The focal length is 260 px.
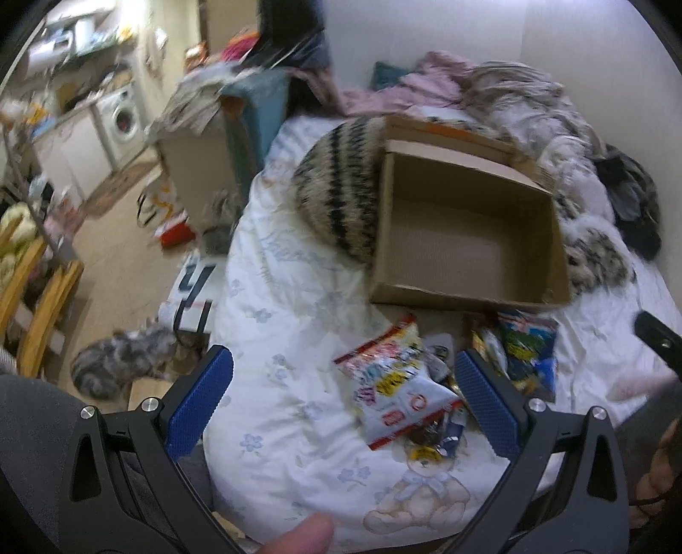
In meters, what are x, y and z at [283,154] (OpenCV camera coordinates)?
(-0.155, -0.309, 0.622)

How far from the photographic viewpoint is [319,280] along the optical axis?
0.37 meters

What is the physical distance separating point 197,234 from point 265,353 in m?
0.83

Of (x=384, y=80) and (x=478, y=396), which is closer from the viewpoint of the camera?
(x=478, y=396)

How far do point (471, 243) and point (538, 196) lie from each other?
13.7 cm

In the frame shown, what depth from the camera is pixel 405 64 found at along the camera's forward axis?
121.3cm

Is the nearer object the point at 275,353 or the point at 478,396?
the point at 478,396

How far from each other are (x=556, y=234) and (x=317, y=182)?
1.343ft

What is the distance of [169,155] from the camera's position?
0.69 metres

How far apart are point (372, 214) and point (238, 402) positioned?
29.2 centimetres

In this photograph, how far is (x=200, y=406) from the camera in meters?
0.07

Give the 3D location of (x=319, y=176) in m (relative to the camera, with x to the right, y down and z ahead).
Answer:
(-0.037, -0.159, 0.409)

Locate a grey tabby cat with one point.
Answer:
(124, 367)

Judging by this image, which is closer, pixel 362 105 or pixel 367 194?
pixel 367 194

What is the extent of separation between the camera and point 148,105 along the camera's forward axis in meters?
1.70

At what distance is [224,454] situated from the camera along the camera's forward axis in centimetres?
20.8

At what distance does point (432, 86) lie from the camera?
45.26 inches

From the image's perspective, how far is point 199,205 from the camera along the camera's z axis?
0.85 metres
